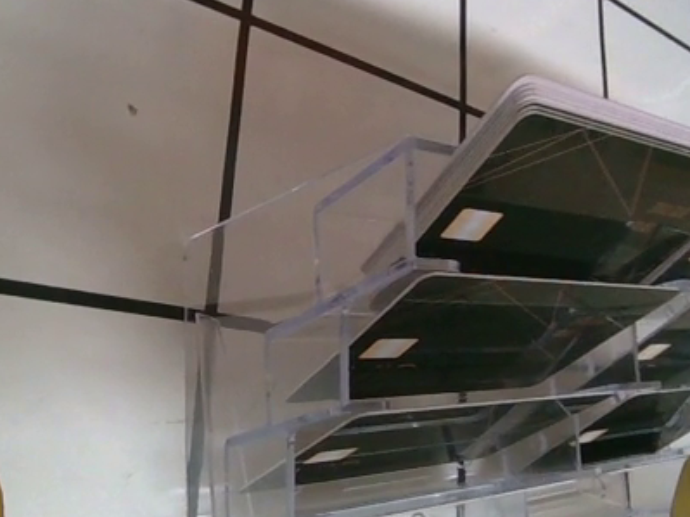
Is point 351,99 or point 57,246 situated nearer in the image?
point 57,246

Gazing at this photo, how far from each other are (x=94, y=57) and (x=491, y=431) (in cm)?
15.0

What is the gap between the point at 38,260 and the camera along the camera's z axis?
0.173 m

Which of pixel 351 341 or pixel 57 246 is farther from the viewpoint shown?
pixel 57 246

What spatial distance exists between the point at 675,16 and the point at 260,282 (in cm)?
33.1

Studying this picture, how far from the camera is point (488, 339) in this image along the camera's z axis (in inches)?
6.21

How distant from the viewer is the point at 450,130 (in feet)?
0.892

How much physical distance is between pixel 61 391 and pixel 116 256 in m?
0.038

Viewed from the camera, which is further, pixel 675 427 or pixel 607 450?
pixel 675 427

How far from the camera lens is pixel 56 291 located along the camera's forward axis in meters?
0.174

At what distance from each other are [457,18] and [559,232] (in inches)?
6.61

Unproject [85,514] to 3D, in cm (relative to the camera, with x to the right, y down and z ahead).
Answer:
(-6.5, 6.4, 17.0)

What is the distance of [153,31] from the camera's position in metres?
0.203

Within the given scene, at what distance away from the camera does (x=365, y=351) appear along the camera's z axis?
143 millimetres

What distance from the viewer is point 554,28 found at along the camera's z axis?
12.87 inches

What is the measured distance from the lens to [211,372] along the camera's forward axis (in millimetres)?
196

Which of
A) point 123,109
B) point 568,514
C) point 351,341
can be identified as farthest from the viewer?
point 568,514

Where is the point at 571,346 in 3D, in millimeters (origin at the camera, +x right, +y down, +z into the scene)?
(59, 23, 180)

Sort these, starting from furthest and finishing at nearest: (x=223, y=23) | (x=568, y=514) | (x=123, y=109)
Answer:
(x=568, y=514), (x=223, y=23), (x=123, y=109)

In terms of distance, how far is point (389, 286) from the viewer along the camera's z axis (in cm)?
12.4

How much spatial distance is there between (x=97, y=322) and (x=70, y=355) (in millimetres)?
11

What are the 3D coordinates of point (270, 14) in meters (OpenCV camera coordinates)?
(-0.025, -0.083, 0.229)

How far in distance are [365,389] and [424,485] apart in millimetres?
89
